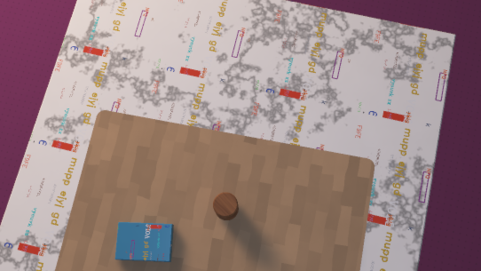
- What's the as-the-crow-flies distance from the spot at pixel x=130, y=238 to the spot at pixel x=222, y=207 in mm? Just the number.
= 134
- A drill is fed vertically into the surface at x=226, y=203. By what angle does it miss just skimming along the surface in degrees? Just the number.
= 90
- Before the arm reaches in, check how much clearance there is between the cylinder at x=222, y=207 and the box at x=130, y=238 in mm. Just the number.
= 60
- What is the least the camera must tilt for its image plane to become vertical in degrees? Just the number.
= 74
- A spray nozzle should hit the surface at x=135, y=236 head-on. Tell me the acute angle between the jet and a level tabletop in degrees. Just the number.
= 90
